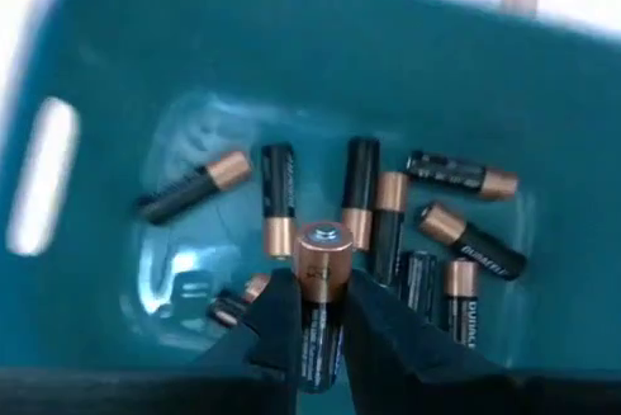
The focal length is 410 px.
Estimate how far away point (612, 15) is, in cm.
20.3
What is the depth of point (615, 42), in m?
0.118
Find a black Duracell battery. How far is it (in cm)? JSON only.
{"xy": [417, 274], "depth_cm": 17.5}
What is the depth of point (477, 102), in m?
0.154
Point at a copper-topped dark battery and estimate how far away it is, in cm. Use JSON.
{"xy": [431, 168], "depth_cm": 18.0}
